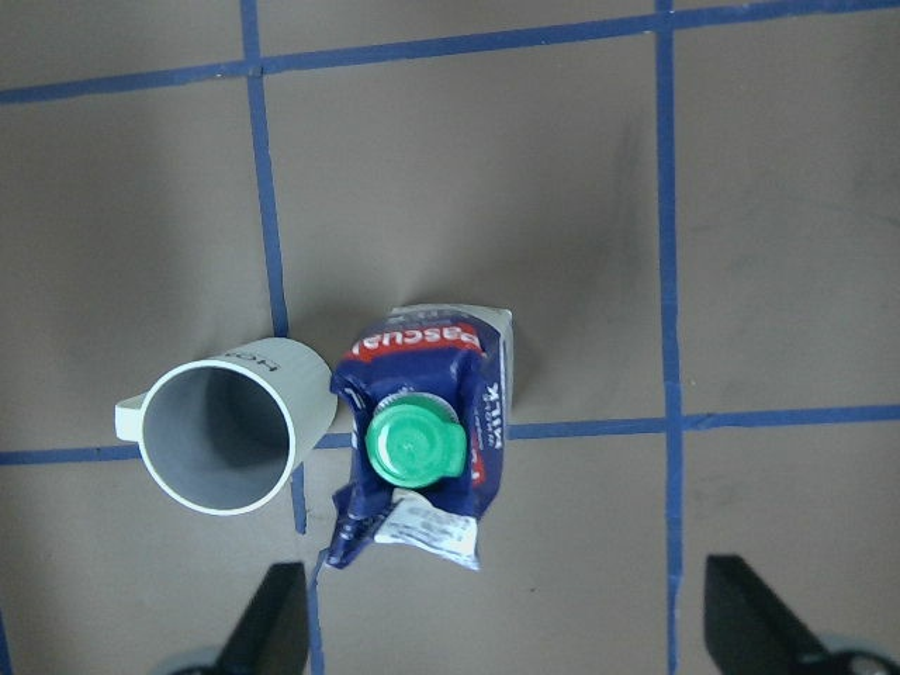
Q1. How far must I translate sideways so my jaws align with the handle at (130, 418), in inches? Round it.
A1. Roughly 7 in to the left for the handle at (130, 418).

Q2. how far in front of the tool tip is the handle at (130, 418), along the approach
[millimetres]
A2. About 188 mm.

